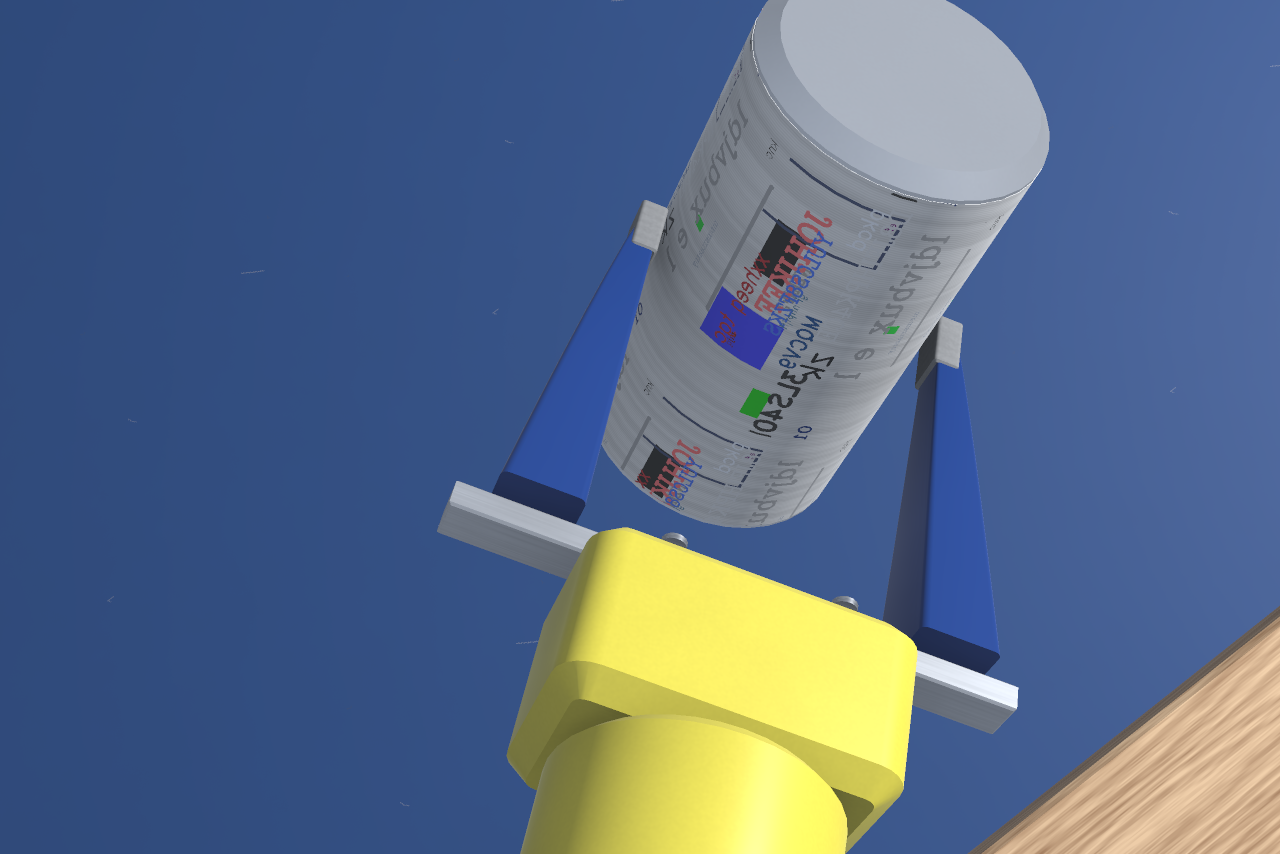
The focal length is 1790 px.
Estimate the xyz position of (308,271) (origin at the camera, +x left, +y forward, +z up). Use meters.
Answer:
(0.249, 1.348, 0.117)

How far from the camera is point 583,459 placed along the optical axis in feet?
1.112

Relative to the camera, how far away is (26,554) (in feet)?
4.321

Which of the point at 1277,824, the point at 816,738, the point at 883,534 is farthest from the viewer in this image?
the point at 883,534

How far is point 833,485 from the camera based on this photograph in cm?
128.9

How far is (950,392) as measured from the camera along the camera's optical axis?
0.391 meters

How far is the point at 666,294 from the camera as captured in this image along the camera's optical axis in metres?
0.397

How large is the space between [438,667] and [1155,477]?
52.9cm

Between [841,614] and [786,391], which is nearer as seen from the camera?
[841,614]

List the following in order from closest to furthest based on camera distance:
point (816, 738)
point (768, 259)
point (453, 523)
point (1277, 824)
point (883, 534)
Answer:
point (816, 738)
point (453, 523)
point (768, 259)
point (1277, 824)
point (883, 534)

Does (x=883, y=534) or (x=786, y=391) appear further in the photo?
(x=883, y=534)

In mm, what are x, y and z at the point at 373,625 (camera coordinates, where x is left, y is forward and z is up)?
(192, 1290, -143)

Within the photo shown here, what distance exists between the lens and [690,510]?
42.7 centimetres

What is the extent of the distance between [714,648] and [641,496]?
98.7cm

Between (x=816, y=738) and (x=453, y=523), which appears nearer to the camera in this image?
(x=816, y=738)

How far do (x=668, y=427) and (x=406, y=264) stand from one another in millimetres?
957

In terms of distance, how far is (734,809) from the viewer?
0.931 ft

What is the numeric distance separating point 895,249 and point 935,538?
5.8cm

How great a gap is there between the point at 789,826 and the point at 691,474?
14.1 cm

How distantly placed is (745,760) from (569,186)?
1086mm

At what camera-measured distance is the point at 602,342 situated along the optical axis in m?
0.364

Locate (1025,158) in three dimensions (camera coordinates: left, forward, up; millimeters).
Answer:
(-77, 359, 54)

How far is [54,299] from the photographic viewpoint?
4.449 feet
